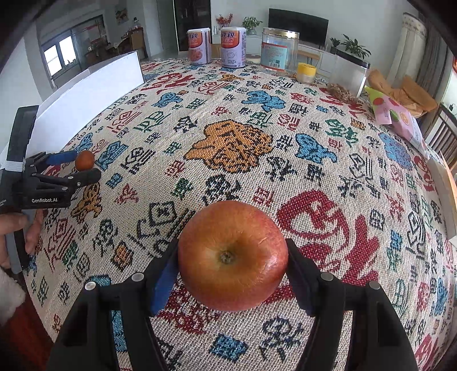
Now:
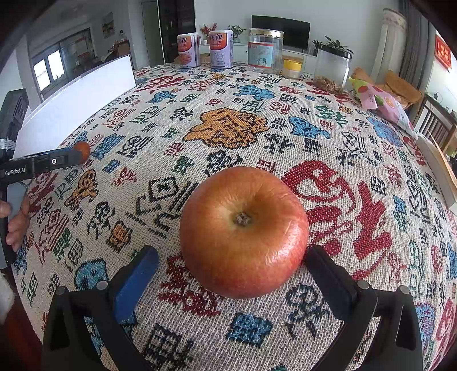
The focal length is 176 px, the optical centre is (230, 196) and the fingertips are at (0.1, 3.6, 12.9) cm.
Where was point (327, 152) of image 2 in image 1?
[330, 181]
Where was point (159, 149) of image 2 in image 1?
[160, 167]
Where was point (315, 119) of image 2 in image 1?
[324, 137]
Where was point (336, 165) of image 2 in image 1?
[337, 197]
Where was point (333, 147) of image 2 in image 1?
[337, 177]
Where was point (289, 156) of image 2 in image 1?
[289, 185]
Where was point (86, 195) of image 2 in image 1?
[90, 209]
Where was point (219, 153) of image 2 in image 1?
[219, 177]
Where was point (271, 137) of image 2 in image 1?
[274, 162]
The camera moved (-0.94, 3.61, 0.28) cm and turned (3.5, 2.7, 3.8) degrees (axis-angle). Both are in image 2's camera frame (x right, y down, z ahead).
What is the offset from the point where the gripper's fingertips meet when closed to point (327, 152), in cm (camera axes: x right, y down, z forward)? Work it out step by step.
In image 1: (330, 181)
Lens distortion: too large to triangulate
Depth ≈ 16.6 cm
Right of the camera ≈ 10.4 cm
Down from the camera ≈ -4.8 cm
From the fingertips = (right, down, depth) - fingertips = (10.4, -4.8, 16.6) - (0.1, 3.6, 12.9) = (10.3, -8.4, 3.7) cm
Between the fingers? no
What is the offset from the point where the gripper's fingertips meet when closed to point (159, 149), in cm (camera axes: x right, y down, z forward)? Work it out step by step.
In image 1: (160, 167)
Lens distortion: too large to triangulate
Depth ≈ 17.8 cm
Right of the camera ≈ -7.8 cm
Down from the camera ≈ -5.1 cm
From the fingertips = (right, down, depth) - fingertips = (-7.8, -5.1, 17.8) - (0.1, 3.6, 12.9) = (-7.9, -8.7, 4.9) cm
Between the fingers? no
